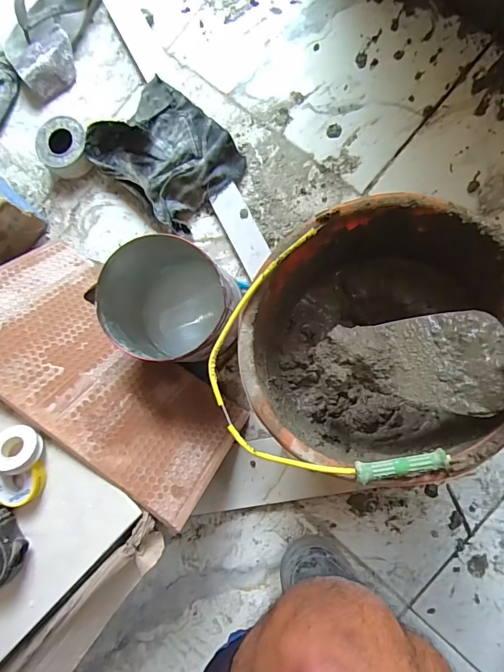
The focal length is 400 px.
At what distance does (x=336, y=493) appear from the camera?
55.6 centimetres

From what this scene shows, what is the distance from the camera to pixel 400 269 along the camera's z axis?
1.535 ft

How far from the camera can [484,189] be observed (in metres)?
0.570

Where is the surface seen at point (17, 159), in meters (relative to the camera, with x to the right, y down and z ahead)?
(-0.396, -0.298, 0.678)

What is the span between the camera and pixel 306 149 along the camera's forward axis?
24.06 inches

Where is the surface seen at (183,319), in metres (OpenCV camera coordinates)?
(-0.096, -0.023, 0.565)

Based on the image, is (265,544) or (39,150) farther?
(39,150)

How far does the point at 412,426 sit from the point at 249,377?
0.203m

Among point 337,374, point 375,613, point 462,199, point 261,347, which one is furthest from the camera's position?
point 462,199

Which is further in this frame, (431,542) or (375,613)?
(431,542)

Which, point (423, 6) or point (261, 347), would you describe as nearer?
point (261, 347)

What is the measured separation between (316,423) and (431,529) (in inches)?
9.59

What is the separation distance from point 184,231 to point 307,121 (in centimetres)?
25.3

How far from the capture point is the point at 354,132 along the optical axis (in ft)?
1.982

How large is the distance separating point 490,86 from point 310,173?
28.6 centimetres

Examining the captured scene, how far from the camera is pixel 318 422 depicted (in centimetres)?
45.8

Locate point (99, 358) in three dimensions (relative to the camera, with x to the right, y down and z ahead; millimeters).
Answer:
(-200, 29, 528)

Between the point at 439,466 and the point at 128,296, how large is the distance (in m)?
0.396

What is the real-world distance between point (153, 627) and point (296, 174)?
69.5cm

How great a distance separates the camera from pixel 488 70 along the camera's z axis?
0.589 meters

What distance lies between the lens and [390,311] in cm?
49.5

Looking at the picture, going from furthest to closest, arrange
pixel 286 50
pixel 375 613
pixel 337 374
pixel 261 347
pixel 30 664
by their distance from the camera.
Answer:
pixel 286 50 → pixel 30 664 → pixel 261 347 → pixel 337 374 → pixel 375 613

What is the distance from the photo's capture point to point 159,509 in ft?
1.465
